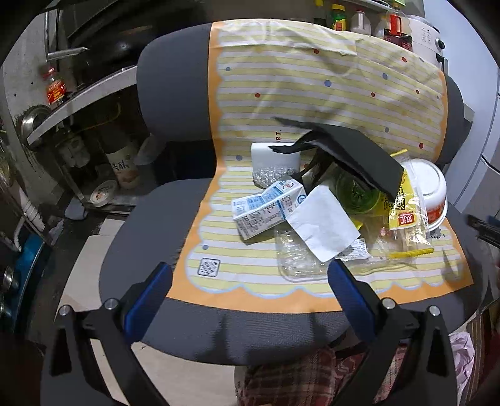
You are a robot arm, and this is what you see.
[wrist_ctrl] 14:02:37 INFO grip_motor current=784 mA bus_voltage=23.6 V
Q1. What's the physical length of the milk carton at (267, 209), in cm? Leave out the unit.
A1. 10.6

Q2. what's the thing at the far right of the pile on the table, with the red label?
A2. white plastic tub with a lid

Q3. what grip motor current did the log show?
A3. The grip motor current was 784 mA.

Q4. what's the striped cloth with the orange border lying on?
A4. a dark grey surface

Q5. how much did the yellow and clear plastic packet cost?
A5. Can't tell its price from the photo.

